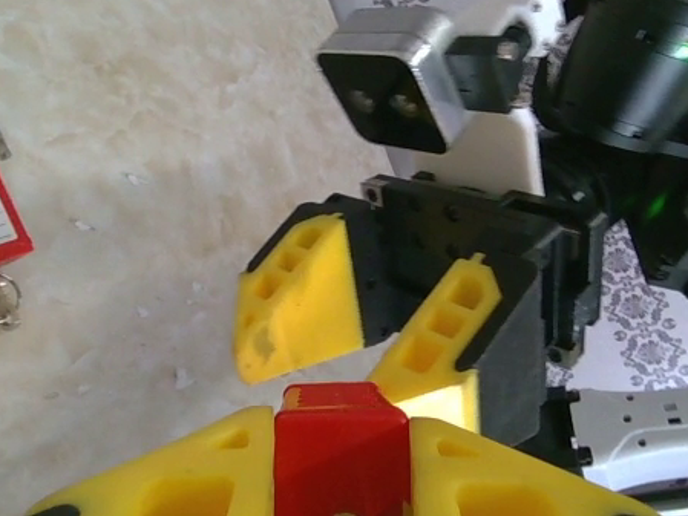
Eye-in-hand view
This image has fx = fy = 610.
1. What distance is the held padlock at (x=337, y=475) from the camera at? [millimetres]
Approx. 87 millimetres
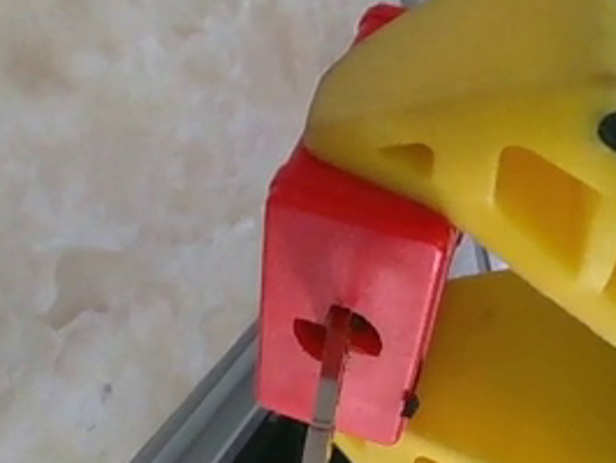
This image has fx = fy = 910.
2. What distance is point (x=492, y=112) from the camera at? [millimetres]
Approx. 84 millimetres
